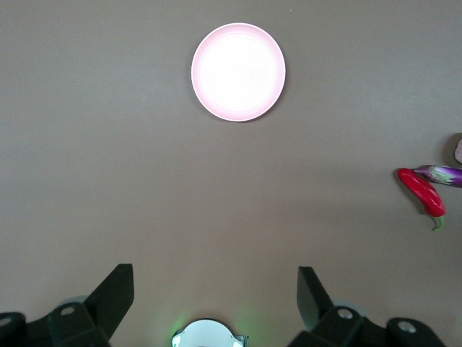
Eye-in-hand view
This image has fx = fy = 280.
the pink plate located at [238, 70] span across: 19.8 centimetres
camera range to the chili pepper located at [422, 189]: 60.5 centimetres
